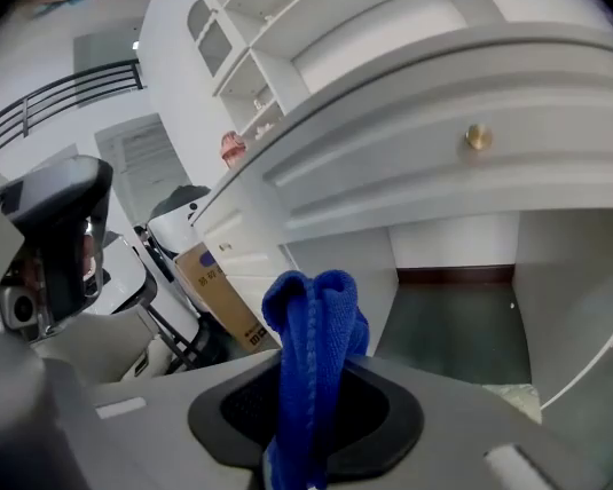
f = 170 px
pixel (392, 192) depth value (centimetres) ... 16.8
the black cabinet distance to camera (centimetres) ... Not visible
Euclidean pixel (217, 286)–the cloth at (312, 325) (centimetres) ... 89.7
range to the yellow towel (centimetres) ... Yellow towel not visible
